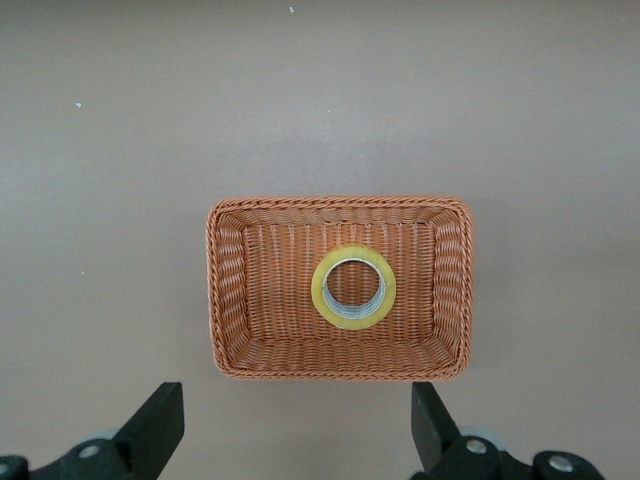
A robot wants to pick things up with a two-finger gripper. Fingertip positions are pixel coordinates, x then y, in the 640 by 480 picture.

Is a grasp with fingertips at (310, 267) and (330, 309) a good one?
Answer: No

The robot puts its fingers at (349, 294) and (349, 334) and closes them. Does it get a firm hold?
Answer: Yes

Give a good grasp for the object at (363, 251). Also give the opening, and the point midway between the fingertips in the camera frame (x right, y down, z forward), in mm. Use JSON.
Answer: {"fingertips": [[306, 293], [335, 287]], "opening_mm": 41, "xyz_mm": [-3, 64, 537]}

